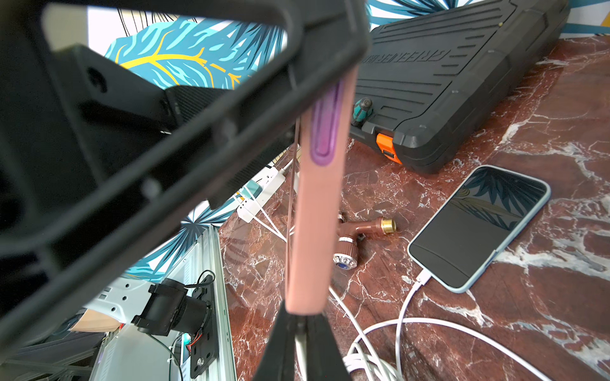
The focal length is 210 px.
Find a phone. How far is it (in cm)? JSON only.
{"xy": [488, 210], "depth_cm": 25.5}
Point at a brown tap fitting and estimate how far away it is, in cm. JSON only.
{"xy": [382, 225], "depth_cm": 31.3}
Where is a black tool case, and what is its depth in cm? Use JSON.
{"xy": [445, 61], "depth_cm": 32.8}
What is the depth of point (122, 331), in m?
0.735
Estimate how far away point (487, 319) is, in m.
0.214
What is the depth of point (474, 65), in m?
0.289
